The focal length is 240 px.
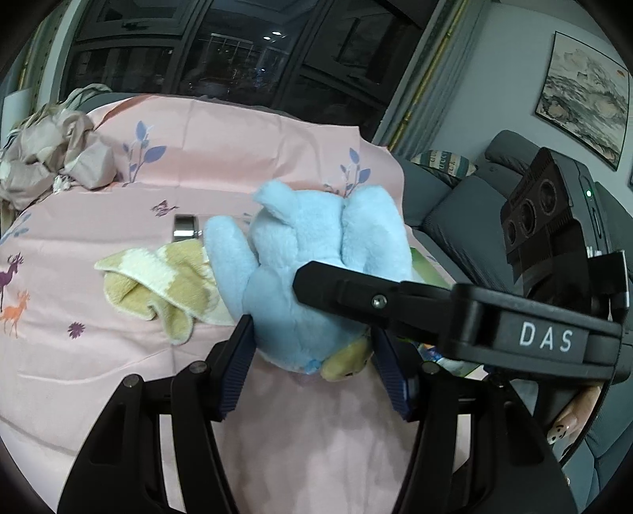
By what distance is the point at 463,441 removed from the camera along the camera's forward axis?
222 millimetres

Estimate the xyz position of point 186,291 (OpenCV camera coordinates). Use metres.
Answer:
(-0.145, 0.036, 0.241)

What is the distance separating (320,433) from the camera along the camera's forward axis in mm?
200

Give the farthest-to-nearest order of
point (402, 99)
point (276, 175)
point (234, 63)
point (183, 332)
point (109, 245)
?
point (402, 99)
point (234, 63)
point (276, 175)
point (109, 245)
point (183, 332)

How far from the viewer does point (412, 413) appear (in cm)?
6.1

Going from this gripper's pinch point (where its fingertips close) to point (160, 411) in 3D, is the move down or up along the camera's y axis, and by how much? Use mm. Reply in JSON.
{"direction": "down", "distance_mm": 17}

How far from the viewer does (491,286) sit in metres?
0.663

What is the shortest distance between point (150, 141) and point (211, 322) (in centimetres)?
46.9

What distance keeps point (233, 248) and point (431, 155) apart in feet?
4.001

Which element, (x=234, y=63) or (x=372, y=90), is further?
(x=372, y=90)

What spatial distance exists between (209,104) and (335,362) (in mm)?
656

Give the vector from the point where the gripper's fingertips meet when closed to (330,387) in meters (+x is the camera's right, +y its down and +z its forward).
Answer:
(0.016, 0.112, 0.119)

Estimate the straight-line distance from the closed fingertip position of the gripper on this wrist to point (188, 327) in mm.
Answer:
178

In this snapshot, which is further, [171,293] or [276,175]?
[276,175]

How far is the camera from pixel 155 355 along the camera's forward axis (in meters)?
0.198

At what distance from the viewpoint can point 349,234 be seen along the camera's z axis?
10.6 cm

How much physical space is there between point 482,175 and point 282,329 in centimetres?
118.8

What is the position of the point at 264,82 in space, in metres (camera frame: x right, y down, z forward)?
(-0.272, -0.915, 0.994)

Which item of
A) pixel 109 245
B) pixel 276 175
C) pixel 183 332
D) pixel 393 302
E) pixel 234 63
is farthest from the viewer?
pixel 234 63

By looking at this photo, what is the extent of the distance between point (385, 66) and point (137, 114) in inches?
54.90

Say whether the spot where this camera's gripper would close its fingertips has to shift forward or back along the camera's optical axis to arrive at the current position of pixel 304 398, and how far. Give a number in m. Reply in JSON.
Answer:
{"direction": "forward", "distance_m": 0.099}

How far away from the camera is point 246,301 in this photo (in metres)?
0.109

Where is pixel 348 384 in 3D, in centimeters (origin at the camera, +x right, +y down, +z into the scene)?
(3.8, 15.0, 26.0)

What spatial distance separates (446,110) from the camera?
119.5 cm

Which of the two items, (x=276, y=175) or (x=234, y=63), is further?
(x=234, y=63)

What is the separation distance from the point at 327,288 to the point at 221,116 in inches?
23.78

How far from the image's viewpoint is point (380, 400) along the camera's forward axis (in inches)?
9.90
